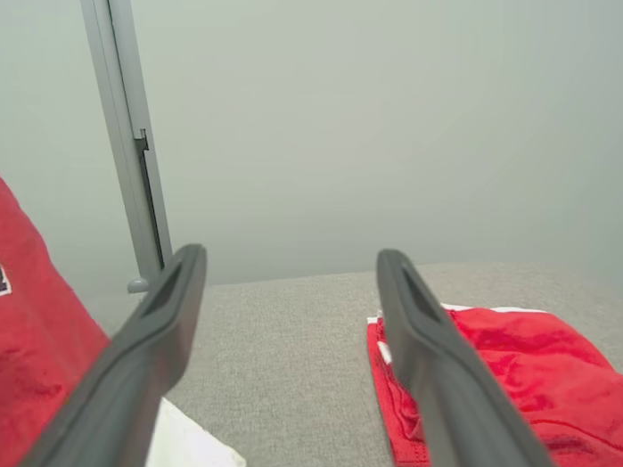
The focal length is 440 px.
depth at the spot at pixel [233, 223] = 74 cm
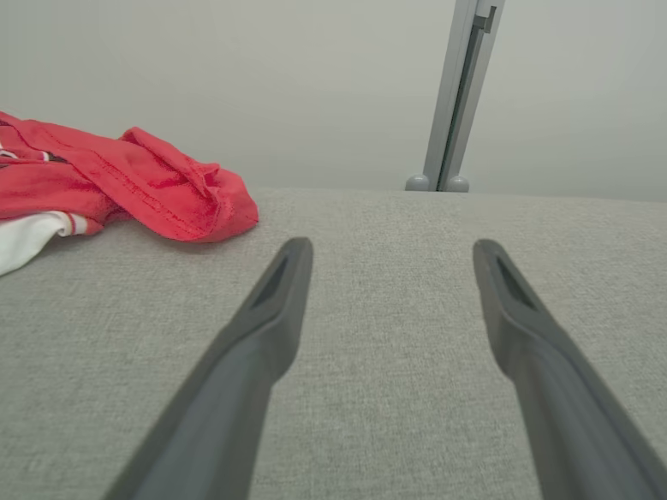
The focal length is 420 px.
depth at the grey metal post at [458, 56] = 56 cm
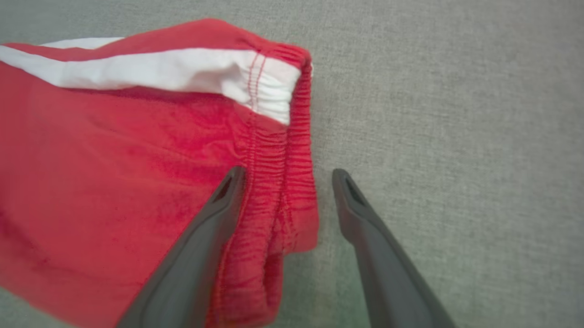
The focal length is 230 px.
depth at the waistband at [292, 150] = 10 cm
